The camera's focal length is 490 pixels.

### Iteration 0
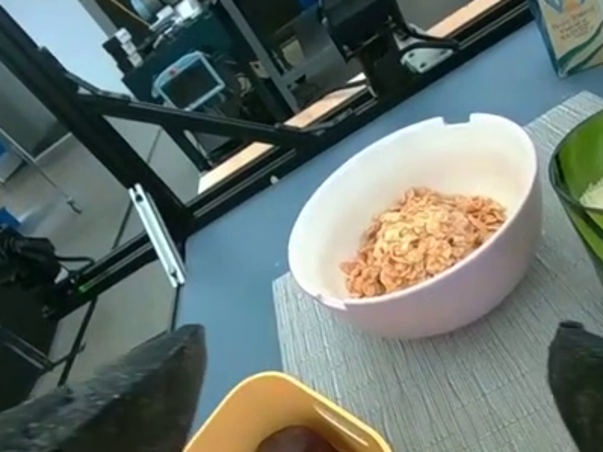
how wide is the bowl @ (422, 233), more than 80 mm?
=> yes

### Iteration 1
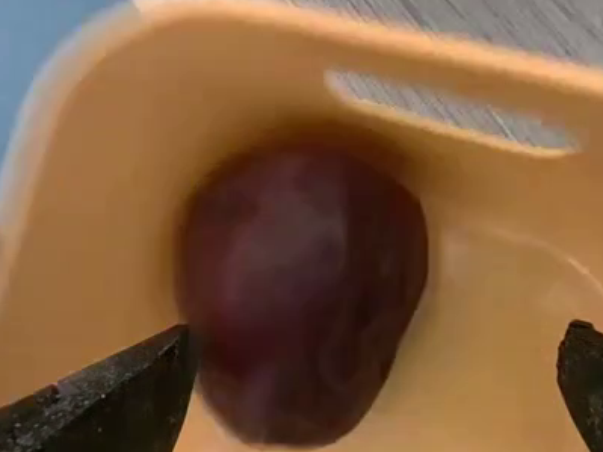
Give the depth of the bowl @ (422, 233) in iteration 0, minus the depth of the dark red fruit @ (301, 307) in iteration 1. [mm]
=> 230
